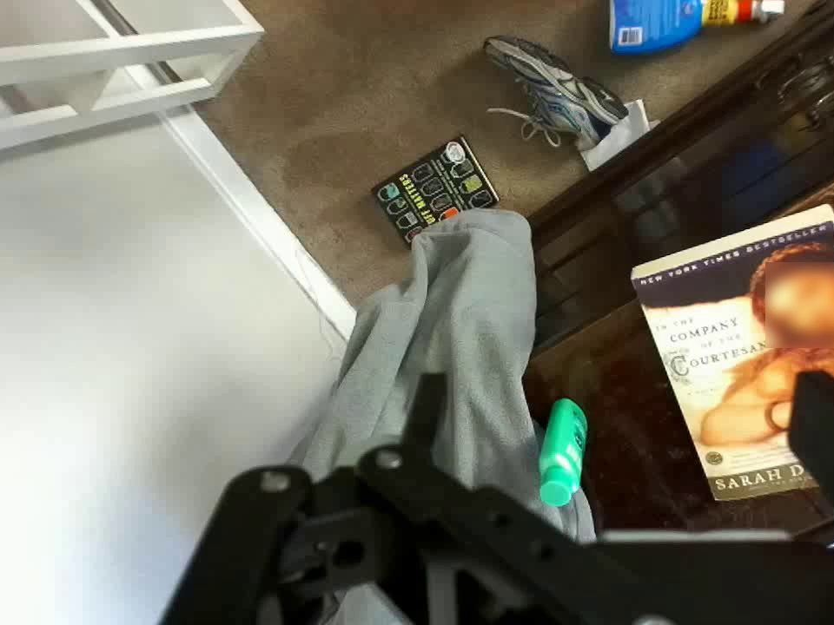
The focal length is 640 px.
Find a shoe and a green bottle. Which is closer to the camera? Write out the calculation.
Shoe: pixel (579, 109), depth ≈ 103.4 cm
Green bottle: pixel (566, 428), depth ≈ 48.5 cm
Compare the depths: 48.5 < 103.4
Answer: green bottle
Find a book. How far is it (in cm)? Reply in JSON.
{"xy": [748, 302], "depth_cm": 43.1}
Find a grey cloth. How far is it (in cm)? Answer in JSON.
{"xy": [447, 324], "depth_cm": 53.4}
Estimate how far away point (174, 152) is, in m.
1.106
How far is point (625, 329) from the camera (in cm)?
48.7
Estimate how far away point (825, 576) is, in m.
0.088
